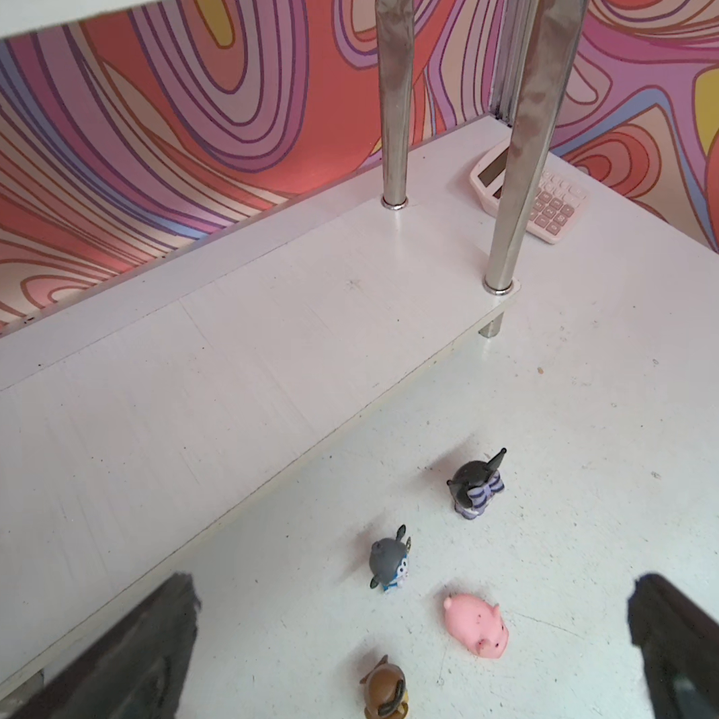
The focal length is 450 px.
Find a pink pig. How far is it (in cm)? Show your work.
Position in the image: (477, 625)
Edge pixels: (443, 611), (508, 640)
Apparent size = sqrt((508 - 443)^2 + (640 - 611)^2) = 71 px
Physical size ≈ 4.7 cm
Distance from the camera = focal length * physical size / apparent size = 450 * 4.7 / 71 = 29.8 cm
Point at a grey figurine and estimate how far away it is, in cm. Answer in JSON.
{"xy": [388, 562], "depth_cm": 31.9}
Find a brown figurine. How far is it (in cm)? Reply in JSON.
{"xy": [385, 695], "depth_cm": 27.3}
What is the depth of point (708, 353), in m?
0.486
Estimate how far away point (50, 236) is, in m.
0.482
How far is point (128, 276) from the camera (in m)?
0.553
